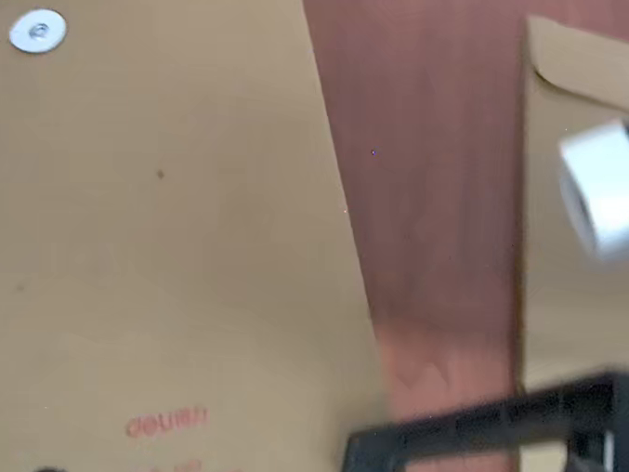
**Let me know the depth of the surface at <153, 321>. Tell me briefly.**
Estimated at 29.1 cm.

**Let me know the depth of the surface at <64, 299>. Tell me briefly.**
Estimated at 28.5 cm.

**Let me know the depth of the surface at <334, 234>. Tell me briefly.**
Estimated at 31.5 cm.

